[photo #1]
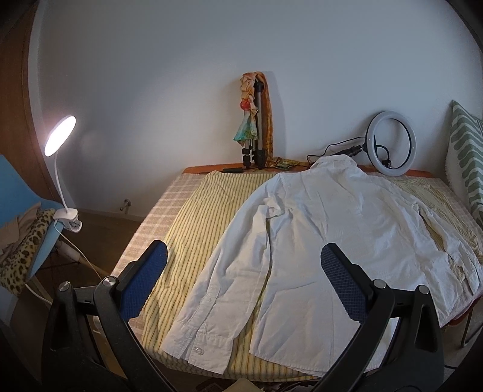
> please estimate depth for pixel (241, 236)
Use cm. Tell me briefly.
It's 38.1 centimeters away.
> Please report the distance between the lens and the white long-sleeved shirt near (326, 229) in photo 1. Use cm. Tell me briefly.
Somewhere near 38.0 centimeters.
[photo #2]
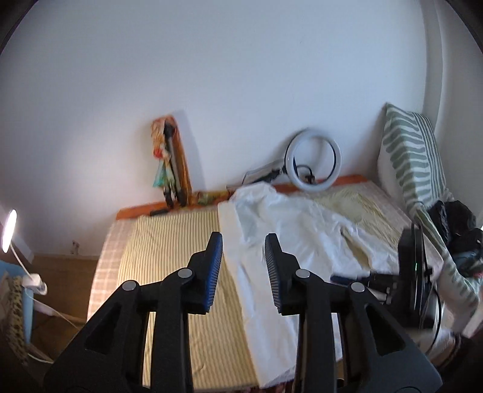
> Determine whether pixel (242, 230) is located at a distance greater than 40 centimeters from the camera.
Yep.
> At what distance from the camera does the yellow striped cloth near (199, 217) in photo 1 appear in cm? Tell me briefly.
It's roughly 47.7 centimeters from the lens.
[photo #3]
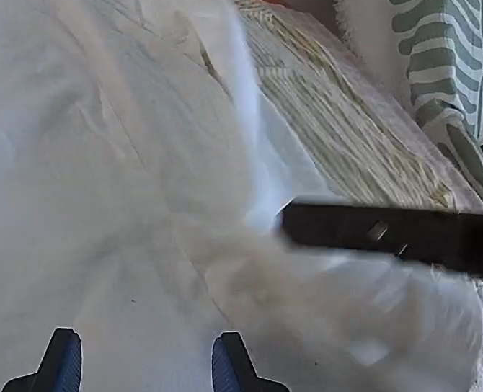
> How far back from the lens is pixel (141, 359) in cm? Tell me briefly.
I'd say 15.6 centimeters.
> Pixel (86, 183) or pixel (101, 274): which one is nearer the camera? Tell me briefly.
Pixel (101, 274) is the nearer one.
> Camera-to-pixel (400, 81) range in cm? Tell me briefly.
Pixel (400, 81) sits about 66.0 centimeters away.
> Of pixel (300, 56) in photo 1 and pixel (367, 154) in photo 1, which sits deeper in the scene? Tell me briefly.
Pixel (367, 154) in photo 1 is further.
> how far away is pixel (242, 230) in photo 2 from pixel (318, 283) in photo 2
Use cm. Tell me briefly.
I get 49.3 centimeters.
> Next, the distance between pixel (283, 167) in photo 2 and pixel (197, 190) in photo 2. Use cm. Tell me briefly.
Somewhere around 33.2 centimeters.
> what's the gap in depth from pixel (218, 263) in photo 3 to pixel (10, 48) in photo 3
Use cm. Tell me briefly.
3.9 centimeters.
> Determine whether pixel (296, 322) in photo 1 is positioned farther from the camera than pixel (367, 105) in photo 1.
Nope.
